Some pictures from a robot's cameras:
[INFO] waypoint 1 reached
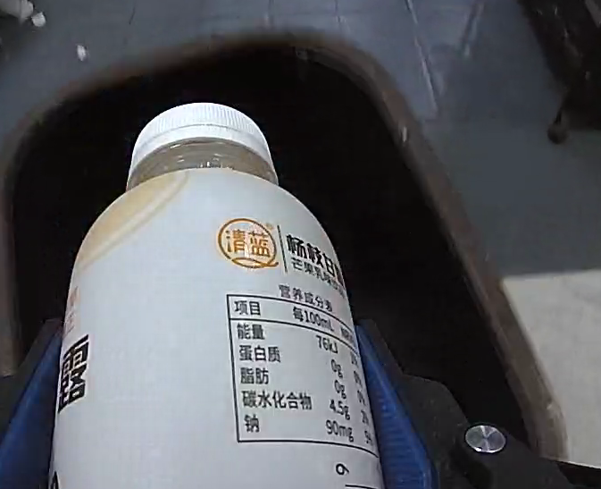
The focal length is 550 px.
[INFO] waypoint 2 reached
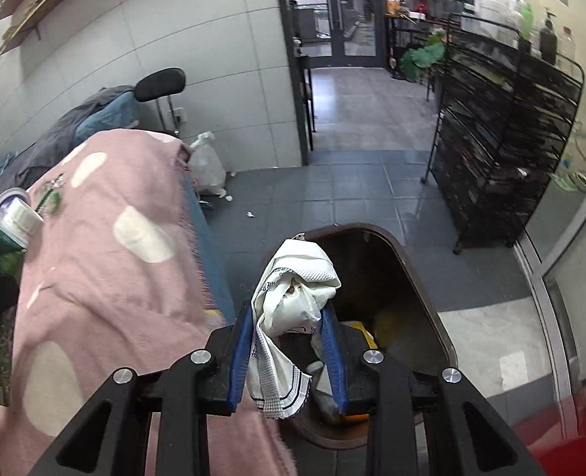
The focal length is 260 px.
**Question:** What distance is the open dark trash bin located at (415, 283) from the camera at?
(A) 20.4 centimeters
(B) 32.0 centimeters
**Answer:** B

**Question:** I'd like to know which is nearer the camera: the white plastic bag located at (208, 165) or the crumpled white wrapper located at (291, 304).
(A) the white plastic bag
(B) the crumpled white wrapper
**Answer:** B

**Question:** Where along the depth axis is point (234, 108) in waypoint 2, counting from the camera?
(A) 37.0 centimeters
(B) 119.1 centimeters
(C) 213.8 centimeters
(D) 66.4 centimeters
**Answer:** B

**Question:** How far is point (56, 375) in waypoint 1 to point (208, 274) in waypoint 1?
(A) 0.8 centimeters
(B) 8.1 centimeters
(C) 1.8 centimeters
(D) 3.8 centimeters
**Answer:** D

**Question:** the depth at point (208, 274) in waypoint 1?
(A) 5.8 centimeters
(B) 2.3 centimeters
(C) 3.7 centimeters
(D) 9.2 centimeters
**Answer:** D

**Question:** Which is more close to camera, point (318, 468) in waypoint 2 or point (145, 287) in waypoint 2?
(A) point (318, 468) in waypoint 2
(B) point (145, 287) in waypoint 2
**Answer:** B

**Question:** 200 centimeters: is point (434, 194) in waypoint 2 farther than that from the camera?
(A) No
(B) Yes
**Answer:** A

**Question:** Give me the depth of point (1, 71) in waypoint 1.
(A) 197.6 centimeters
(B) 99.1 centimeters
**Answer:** B

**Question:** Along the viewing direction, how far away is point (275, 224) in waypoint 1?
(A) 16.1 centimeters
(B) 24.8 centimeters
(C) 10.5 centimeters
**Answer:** C

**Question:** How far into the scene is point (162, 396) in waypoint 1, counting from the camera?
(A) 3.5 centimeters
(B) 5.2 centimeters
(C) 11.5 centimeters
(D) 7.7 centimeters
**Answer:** D

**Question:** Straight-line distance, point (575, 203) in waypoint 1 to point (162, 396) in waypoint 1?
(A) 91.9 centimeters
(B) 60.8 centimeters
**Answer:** A

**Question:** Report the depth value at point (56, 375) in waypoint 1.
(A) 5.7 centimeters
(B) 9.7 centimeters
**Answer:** B

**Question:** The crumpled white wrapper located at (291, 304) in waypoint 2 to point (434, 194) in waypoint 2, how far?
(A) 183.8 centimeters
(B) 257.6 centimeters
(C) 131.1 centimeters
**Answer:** C

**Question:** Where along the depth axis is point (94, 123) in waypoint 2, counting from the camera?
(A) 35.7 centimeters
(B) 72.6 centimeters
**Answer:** B

